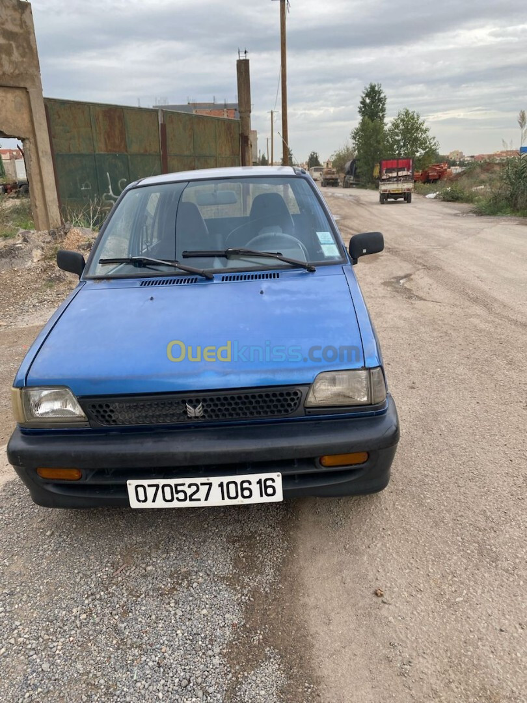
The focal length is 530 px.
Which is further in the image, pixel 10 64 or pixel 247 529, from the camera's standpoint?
pixel 10 64

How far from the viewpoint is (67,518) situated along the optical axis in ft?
9.29

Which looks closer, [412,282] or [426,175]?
[412,282]

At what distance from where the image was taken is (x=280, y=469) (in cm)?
229

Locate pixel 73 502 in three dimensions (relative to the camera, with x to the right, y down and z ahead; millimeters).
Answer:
(-873, 691, 2416)

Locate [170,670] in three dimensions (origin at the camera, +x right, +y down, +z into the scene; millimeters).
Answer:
(-339, 1155, 1909)

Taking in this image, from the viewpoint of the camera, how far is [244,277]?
302cm

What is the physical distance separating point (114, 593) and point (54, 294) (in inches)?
241

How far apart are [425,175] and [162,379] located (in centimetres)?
4614

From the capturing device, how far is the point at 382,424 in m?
2.33

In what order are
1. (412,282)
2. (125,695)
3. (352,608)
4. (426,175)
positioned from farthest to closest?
(426,175) → (412,282) → (352,608) → (125,695)

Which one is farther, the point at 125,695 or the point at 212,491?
the point at 212,491

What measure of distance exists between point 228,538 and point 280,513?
0.32 meters

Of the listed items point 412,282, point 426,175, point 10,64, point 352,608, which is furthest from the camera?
point 426,175

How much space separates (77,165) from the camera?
39.0ft

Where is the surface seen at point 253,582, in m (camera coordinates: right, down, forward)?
(-0.04, 1.02, 2.32)

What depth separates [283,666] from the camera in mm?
1909

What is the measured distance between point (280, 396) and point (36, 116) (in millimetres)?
10707

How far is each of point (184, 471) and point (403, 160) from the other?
28132 millimetres

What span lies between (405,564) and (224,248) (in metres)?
2.03

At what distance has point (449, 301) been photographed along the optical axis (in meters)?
6.89

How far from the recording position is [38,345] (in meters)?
2.56

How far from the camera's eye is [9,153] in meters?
51.5
